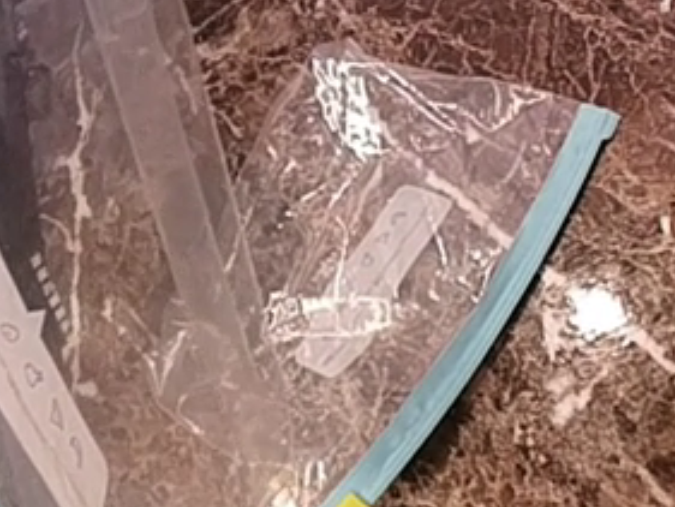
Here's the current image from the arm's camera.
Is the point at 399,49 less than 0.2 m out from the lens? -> Nope
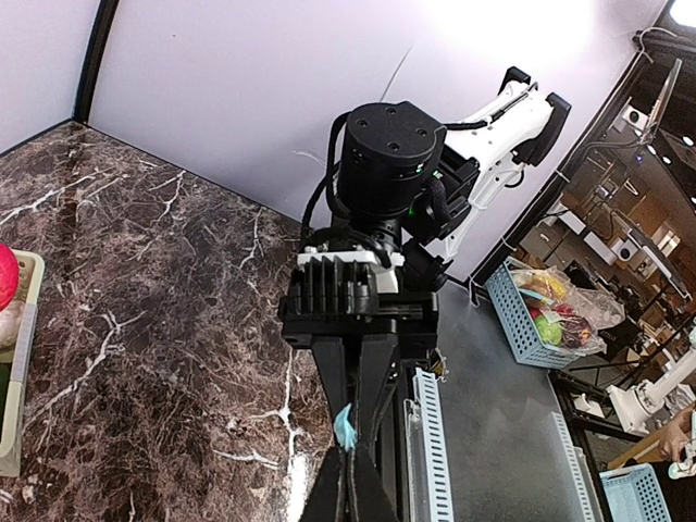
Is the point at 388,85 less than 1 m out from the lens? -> Yep
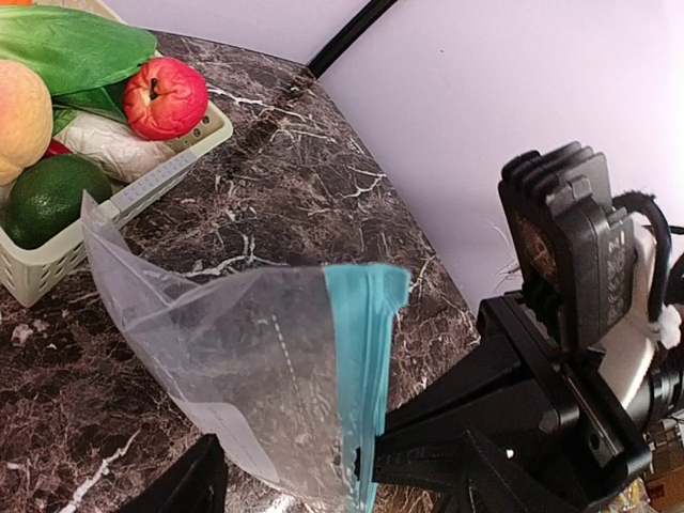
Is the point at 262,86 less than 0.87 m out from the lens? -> Yep
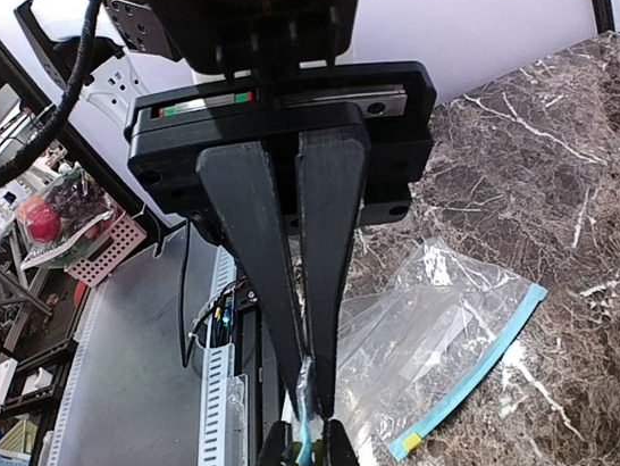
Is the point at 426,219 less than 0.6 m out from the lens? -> Yep
